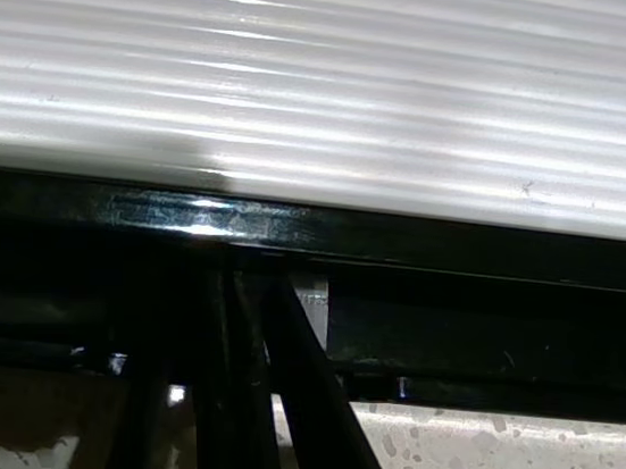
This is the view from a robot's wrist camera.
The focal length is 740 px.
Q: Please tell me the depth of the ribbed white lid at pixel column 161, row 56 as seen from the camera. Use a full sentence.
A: The range from the camera to the ribbed white lid at pixel column 161, row 56 is 10 cm.
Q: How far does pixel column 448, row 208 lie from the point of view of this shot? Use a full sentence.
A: The estimated depth of pixel column 448, row 208 from the camera is 10 cm.
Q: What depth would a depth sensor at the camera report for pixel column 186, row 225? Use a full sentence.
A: From where the picture was taken, pixel column 186, row 225 is about 10 cm away.
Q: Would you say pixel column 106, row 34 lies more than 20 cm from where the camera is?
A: No.
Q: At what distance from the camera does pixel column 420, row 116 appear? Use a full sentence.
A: The depth of pixel column 420, row 116 is 10 cm.
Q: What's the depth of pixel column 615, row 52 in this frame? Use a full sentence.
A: From the lens, pixel column 615, row 52 is about 11 cm away.
